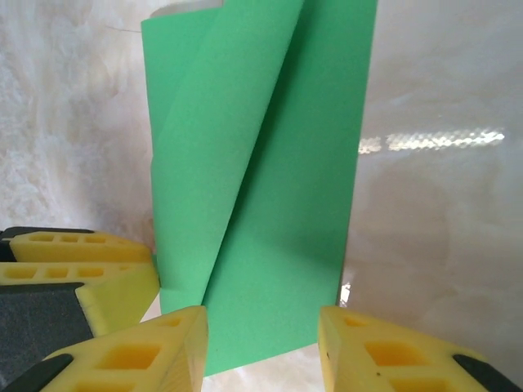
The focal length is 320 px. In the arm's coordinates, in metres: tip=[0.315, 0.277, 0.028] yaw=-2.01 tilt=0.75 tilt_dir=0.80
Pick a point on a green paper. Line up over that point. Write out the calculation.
Green paper: pixel (257, 135)
Where the gripper would land: (300, 295)
Offset right in the picture ≈ -0.015 m
Offset up in the picture ≈ 0.053 m
Picture right, in the arm's axes = (cos(yaw), sin(yaw)) = (cos(-2.01), sin(-2.01)) = (-0.425, -0.905)
Picture up, in the arm's axes = (-sin(yaw), cos(yaw)) = (0.905, -0.425)
Move = offset right × picture right + offset up × picture up = -0.015 × (-0.425, -0.905) + 0.053 × (0.905, -0.425) = (0.054, -0.009) m
New position = tip + move = (0.315, 0.277) + (0.054, -0.009) = (0.369, 0.268) m
Distance to move = √(0.054² + (-0.009)²) = 0.055 m
Lined up before moving (within 0.02 m)? 0.055 ≥ 0.02, so no
